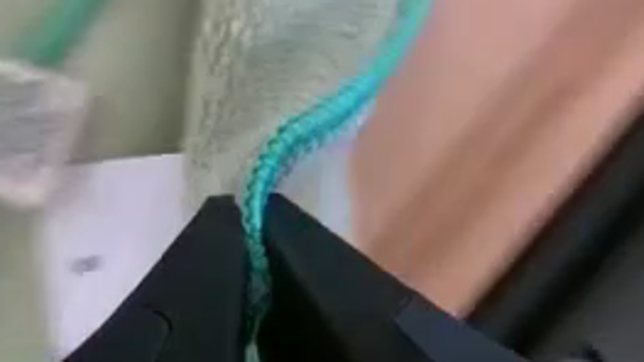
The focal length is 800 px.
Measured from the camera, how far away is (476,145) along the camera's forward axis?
16.6cm

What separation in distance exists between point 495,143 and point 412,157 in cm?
1.7

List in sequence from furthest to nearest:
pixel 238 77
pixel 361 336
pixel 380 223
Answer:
pixel 380 223 → pixel 238 77 → pixel 361 336

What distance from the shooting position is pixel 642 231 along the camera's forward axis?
0.567ft

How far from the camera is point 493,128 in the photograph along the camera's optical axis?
16.6 centimetres

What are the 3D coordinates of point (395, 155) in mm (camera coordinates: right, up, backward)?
(14, 5, -164)

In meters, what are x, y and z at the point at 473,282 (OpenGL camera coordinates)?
(0.029, -0.020, -0.171)

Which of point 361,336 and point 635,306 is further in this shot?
point 635,306

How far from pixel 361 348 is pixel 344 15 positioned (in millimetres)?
96

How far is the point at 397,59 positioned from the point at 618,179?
5.0cm

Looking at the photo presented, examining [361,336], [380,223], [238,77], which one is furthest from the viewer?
[380,223]

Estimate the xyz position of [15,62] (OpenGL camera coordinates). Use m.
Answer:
(-0.061, 0.023, -0.150)

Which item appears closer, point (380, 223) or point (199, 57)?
point (199, 57)

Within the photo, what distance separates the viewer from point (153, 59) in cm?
15.4

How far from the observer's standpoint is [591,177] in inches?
6.71

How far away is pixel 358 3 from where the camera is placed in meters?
0.153

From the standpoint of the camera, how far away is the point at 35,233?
0.509 ft

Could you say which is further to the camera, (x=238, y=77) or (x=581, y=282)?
(x=581, y=282)

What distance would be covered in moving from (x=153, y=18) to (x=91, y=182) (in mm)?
35

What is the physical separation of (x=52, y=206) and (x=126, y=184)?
16 millimetres

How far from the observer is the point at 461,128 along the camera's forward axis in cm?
16.5

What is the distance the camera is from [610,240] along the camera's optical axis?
0.566 ft
